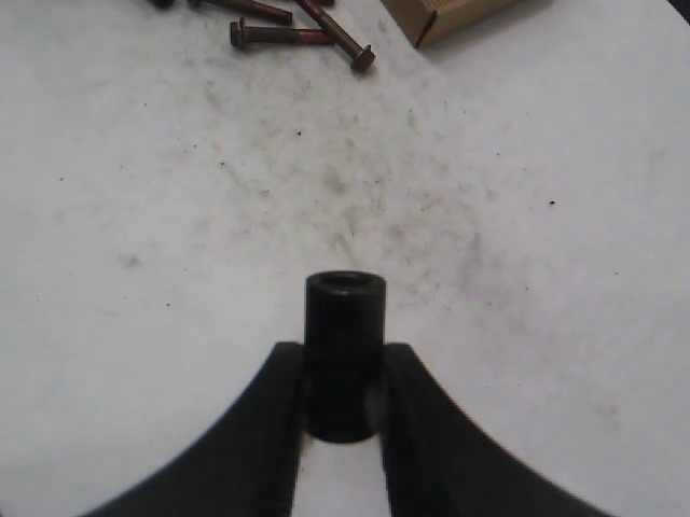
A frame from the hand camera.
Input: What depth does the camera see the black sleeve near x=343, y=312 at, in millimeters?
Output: 108
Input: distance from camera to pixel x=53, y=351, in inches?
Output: 11.4
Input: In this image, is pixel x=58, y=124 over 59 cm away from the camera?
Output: No
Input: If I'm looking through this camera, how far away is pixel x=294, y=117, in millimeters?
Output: 356
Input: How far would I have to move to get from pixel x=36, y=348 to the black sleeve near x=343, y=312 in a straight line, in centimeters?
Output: 25.1
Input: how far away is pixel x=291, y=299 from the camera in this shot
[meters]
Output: 0.321
